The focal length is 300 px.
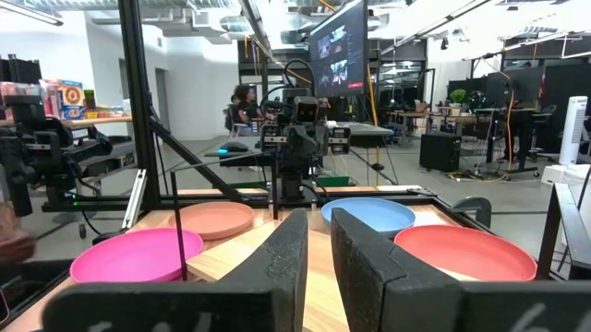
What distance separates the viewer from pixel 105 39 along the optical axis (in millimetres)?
4750

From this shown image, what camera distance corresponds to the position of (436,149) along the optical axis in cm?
422.9

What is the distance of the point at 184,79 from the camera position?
203.68 inches

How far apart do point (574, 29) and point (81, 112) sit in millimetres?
6440

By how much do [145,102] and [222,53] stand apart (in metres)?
4.880

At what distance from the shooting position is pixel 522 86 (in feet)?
12.426

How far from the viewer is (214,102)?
525.6cm

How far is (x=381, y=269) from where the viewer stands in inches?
2.52

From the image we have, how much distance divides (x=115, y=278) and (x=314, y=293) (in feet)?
1.066

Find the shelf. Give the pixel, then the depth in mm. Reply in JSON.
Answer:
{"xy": [319, 268], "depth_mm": 397}

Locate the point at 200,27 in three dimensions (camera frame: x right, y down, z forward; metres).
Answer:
(-1.554, -2.351, 4.973)

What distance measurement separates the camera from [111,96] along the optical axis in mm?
4790

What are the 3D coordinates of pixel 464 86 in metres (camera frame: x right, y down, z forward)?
(2.703, -1.281, 4.672)

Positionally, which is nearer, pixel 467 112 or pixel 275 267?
pixel 275 267

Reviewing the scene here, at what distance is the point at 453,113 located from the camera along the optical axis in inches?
178.76

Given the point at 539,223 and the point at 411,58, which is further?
the point at 411,58

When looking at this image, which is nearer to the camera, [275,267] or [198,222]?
[275,267]

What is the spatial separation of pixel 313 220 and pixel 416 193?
1.042 feet
